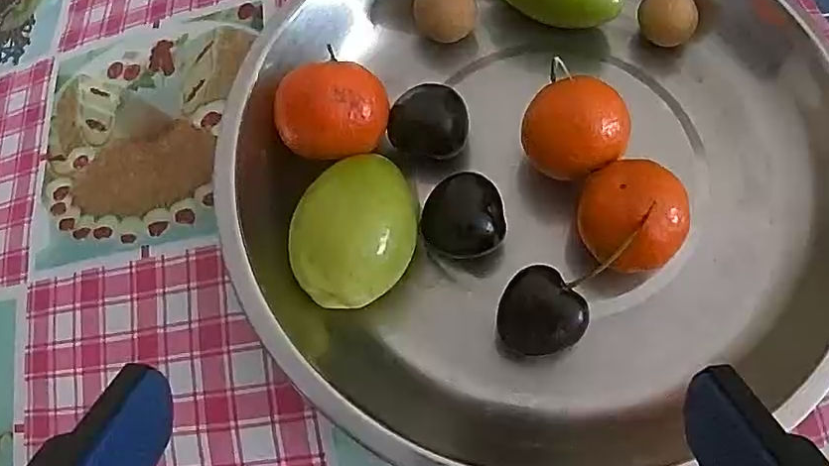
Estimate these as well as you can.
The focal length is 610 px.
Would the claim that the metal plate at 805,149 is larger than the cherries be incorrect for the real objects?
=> no
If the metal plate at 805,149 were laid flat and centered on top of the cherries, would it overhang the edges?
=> yes
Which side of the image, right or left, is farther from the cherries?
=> left
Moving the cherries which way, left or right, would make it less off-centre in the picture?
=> left
